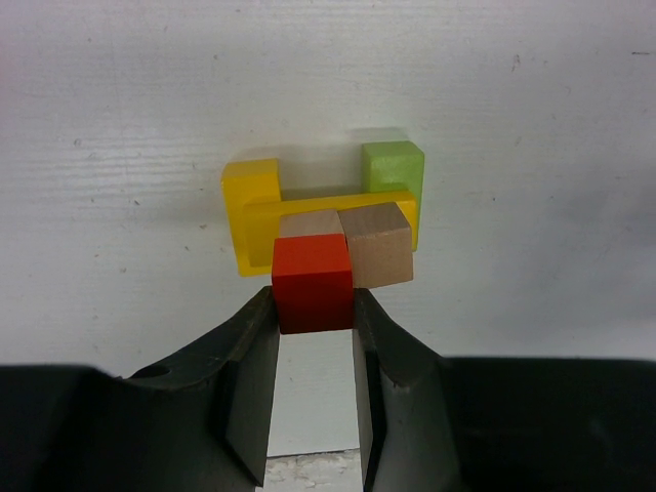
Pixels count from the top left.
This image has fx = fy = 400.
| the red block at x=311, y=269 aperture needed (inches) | 1 |
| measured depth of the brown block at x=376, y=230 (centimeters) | 15 |
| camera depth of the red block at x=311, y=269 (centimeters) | 13 |
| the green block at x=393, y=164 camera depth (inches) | 7 |
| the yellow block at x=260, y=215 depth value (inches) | 7 |
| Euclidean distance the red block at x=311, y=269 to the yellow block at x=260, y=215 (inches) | 2 |
